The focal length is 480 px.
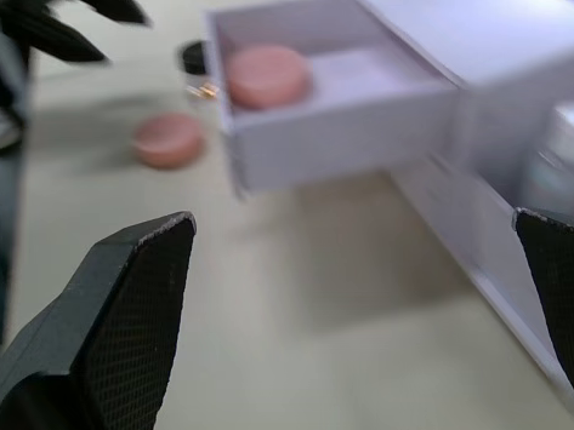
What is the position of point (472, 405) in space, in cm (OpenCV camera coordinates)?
(9.3, 9.5, 24.1)

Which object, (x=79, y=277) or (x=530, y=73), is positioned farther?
(x=530, y=73)

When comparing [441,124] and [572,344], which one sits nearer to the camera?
[572,344]

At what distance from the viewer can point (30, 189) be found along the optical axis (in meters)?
0.38

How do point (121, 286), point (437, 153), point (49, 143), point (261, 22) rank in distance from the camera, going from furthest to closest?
point (49, 143) > point (261, 22) > point (437, 153) > point (121, 286)

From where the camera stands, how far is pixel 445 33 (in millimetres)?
270

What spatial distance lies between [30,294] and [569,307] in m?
0.31

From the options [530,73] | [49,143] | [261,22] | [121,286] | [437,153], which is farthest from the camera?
[49,143]

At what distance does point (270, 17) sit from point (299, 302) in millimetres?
197

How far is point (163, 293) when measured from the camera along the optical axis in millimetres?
83

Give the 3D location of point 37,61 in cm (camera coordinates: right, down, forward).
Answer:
(-26.6, -16.5, 51.2)

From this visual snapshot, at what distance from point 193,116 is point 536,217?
35.0 centimetres

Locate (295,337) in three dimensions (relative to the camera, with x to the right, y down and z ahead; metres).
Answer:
(0.005, 0.068, 0.275)

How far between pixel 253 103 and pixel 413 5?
122 millimetres

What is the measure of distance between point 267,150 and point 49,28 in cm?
21.7

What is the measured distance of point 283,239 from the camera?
0.33m

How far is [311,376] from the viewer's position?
259mm

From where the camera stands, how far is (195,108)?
438 mm

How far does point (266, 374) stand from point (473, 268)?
0.443 feet

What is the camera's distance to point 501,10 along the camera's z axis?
0.28 m

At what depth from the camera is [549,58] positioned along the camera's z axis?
23.1cm

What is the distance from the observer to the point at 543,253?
0.09m

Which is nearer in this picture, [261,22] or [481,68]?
[481,68]
